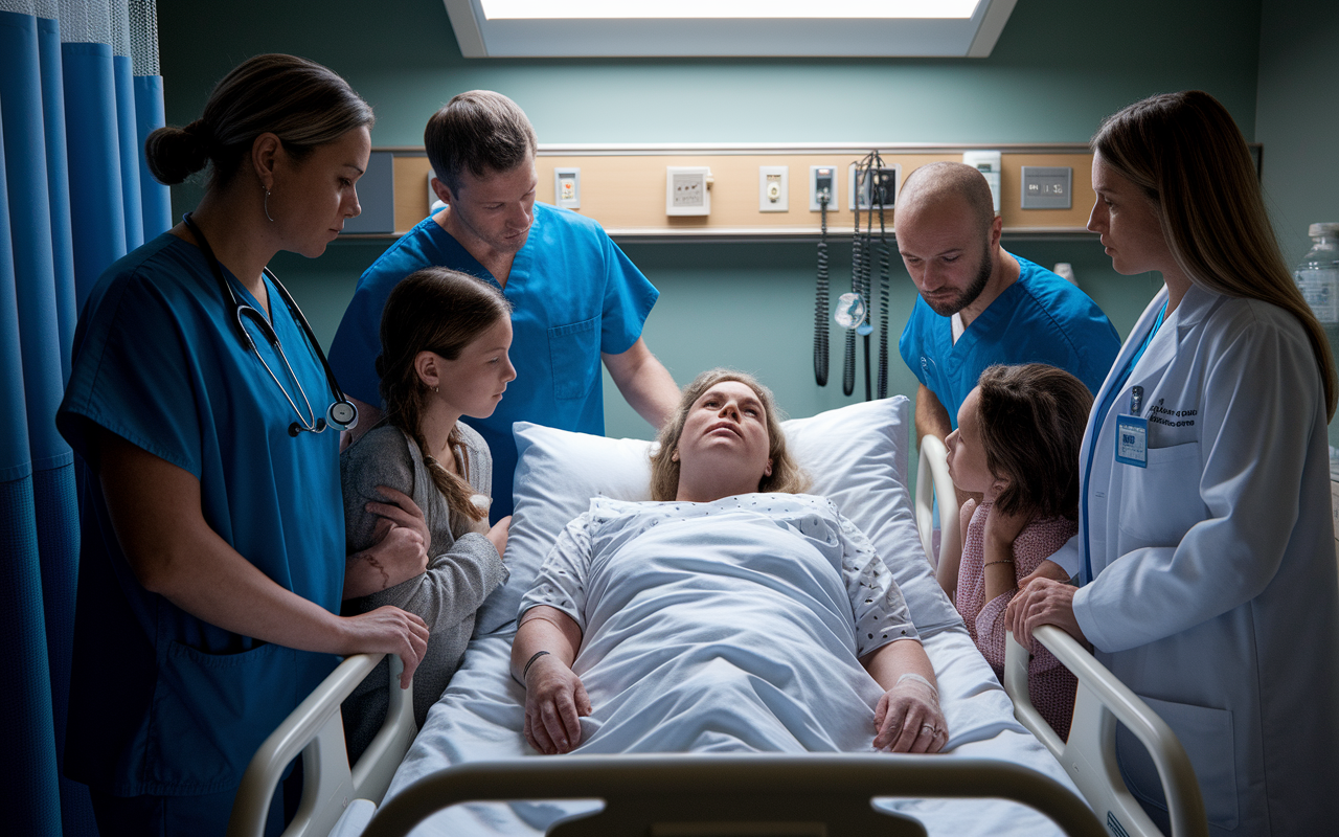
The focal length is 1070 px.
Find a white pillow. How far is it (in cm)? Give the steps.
Pixel: (816, 444)
Endpoints: (519, 500), (908, 492)
Size in pixels = sqrt((908 - 519)**2 + (500 - 492)**2) = 389 px
Physical size ~ 68.0 cm
Distance = focal length * physical size / size in pixels = 1070 * 68.0 / 389 = 187.0 cm
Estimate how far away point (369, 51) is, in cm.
255.1
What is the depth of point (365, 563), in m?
1.361
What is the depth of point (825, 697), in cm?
128.8
